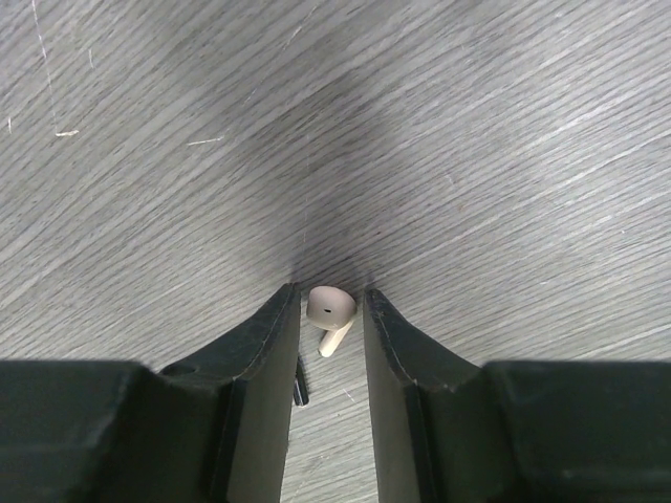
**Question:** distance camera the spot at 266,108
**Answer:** 12.4 cm.

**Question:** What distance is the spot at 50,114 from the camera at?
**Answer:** 13.1 cm.

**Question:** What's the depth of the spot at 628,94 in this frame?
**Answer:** 11.4 cm.

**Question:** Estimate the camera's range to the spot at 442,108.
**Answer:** 12.0 cm.

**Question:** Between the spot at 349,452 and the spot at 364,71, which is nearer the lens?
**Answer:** The spot at 364,71.

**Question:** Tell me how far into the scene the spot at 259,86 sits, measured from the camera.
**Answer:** 12.2 cm.

